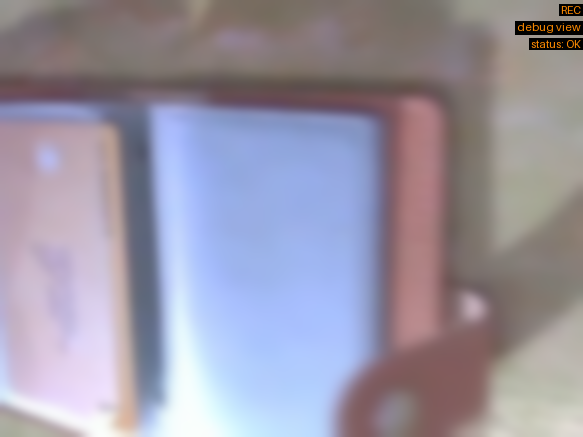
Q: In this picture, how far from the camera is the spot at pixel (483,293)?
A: ~17.6 cm
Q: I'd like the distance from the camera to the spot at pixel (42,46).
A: ~22.4 cm
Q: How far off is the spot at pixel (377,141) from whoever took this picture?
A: ~17.0 cm
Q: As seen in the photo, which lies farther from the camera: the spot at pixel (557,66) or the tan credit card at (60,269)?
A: the tan credit card at (60,269)
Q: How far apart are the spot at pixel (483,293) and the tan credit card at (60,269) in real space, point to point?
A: ~11.5 cm
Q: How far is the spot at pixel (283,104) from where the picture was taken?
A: ~18.6 cm
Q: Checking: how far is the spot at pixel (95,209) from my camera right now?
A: ~20.9 cm
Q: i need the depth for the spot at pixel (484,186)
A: ~17.0 cm
